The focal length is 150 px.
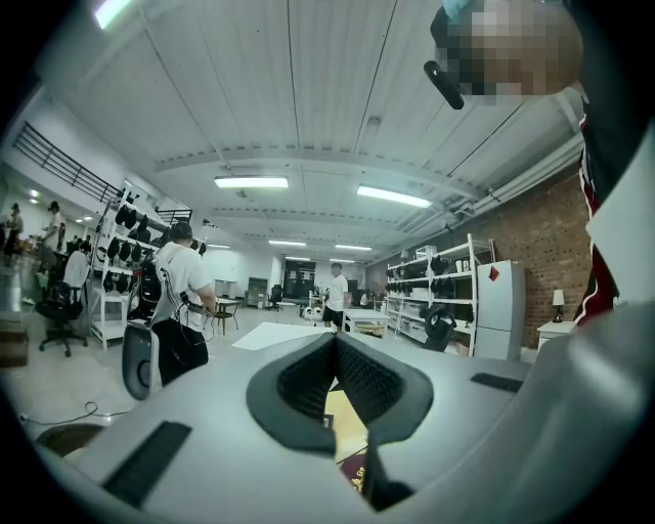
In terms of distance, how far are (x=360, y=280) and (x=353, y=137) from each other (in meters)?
4.63

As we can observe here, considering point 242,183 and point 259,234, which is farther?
point 259,234

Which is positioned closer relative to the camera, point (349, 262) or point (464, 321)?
point (464, 321)

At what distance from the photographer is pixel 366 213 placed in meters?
3.48

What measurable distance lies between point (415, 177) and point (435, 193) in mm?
895

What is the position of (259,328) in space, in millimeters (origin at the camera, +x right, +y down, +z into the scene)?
(-617, 600, 1232)

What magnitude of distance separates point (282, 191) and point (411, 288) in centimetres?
356.0

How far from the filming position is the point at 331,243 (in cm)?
486.8

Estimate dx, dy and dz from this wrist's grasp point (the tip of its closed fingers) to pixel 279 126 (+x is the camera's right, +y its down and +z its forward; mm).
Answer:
(-592, -1636, 1328)

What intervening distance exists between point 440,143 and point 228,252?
20.086 feet

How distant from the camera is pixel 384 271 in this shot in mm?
4937

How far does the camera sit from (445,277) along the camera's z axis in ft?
7.51

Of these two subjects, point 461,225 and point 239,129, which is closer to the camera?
point 239,129

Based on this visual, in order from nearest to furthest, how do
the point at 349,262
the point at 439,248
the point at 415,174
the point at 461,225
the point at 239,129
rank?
the point at 239,129 < the point at 415,174 < the point at 461,225 < the point at 439,248 < the point at 349,262

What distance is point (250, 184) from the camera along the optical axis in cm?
202.1

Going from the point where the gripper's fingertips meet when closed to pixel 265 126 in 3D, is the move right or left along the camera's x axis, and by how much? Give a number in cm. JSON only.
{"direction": "left", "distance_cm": 76.9}

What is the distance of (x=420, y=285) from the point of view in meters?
3.36

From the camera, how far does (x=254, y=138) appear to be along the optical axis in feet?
5.20

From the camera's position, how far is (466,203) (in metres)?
2.17

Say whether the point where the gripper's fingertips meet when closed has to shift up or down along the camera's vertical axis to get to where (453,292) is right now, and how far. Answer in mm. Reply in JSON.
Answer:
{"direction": "down", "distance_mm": 493}

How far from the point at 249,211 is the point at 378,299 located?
15.174ft

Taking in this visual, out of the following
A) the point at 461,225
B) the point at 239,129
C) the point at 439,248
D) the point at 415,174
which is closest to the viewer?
the point at 239,129

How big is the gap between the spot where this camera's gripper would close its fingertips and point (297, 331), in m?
1.35

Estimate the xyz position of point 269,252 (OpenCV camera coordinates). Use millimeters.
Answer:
(-2007, -267, 4988)

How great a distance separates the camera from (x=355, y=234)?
14.816 feet

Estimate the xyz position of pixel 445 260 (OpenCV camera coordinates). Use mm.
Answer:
(2398, 6, 2755)

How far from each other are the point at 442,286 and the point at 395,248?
2.55m
